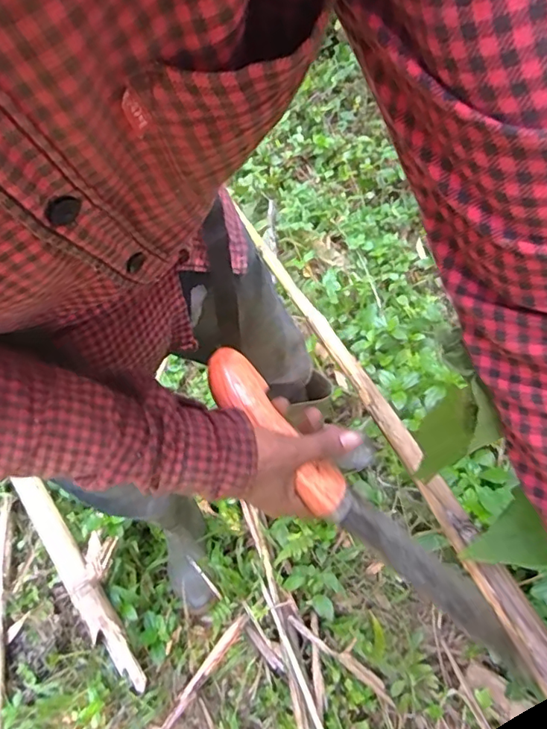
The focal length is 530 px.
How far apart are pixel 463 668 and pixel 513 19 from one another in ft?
3.380

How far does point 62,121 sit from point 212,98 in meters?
0.045

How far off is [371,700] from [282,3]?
3.222 feet

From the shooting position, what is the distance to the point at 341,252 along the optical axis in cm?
140.6

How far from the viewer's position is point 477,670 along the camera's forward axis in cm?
91.2

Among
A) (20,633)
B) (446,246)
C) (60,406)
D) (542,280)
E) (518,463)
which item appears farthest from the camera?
(20,633)

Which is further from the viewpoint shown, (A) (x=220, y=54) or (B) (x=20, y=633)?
(B) (x=20, y=633)

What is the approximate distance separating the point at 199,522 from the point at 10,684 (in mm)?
408

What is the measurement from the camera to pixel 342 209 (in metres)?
1.424

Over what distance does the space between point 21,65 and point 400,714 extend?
104.0 centimetres

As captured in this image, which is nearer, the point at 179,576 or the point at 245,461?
the point at 245,461

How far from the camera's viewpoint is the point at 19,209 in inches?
6.85

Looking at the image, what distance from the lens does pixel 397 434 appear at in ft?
1.264

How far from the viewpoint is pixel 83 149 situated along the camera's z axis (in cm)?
16.6

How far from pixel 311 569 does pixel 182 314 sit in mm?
638

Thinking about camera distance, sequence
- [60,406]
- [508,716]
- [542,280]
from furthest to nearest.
1. [508,716]
2. [60,406]
3. [542,280]

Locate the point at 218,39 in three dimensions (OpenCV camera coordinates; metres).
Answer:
(-0.016, -0.093, 0.151)

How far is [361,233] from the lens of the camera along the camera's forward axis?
4.405ft

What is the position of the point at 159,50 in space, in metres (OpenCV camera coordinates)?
(-0.033, -0.091, 0.153)

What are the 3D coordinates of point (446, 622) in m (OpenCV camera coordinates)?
(0.318, 0.476, 0.975)

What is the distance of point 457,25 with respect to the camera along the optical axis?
137mm

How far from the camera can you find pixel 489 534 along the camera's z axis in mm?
298

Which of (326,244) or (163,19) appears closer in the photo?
(163,19)
